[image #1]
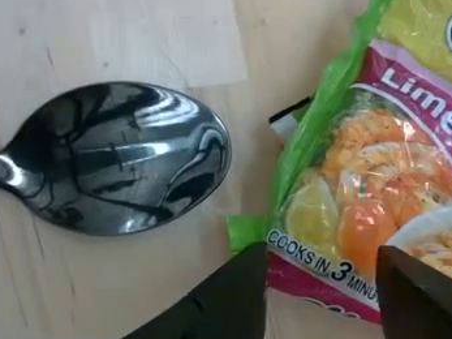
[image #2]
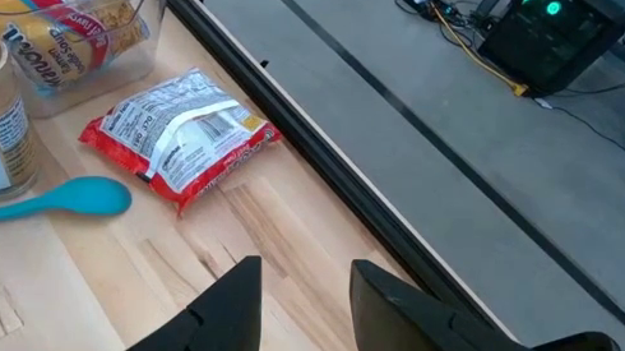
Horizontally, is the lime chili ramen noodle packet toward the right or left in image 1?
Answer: right
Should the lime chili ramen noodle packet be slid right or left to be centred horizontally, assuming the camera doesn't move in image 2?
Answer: right
